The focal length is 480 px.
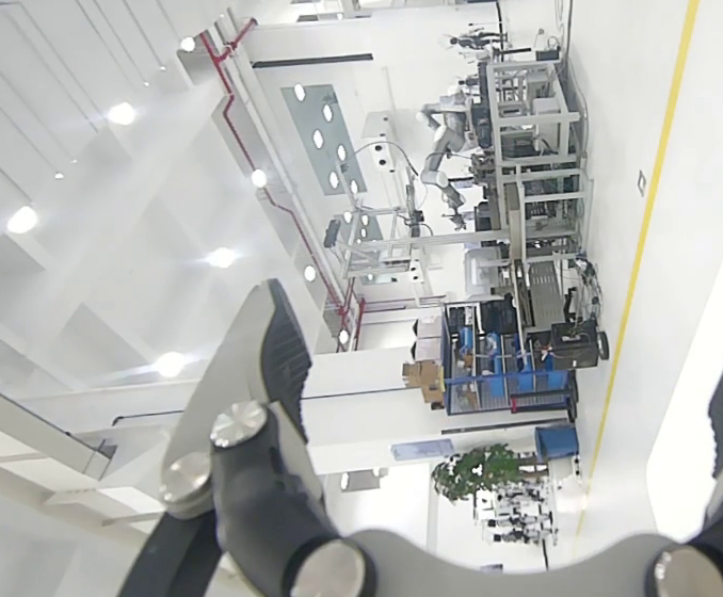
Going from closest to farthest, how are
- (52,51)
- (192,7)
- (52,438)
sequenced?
(52,438)
(52,51)
(192,7)

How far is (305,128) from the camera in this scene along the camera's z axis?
12771 mm

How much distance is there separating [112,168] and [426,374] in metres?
8.170

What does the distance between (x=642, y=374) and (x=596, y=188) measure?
159.7 centimetres

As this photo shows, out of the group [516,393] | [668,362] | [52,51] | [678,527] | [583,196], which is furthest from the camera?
[52,51]

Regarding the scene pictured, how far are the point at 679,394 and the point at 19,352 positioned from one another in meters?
9.531

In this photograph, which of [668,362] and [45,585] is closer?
[668,362]

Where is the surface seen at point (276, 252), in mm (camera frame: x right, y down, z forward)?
(-2083, -1347, 14319)

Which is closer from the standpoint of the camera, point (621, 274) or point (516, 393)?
point (621, 274)

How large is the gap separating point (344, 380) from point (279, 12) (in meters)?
10.506

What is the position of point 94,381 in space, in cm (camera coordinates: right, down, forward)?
(-418.9, 129.3, 1011.8)

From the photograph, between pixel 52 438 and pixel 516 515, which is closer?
pixel 52 438

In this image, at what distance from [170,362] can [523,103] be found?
906.0 centimetres

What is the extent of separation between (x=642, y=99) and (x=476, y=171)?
2.406 metres

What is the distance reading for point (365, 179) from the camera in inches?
462.97

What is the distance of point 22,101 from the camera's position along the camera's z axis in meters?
8.738

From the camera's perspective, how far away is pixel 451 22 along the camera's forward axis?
9.989 metres

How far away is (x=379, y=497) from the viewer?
1137.4cm

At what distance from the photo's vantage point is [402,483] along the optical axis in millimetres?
11251

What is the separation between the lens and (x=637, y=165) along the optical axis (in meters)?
2.458

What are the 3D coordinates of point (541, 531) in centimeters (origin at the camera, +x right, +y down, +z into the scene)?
(350.9, 455.8, 912.7)

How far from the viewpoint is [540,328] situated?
14.504 feet

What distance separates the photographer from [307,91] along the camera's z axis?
12305 mm
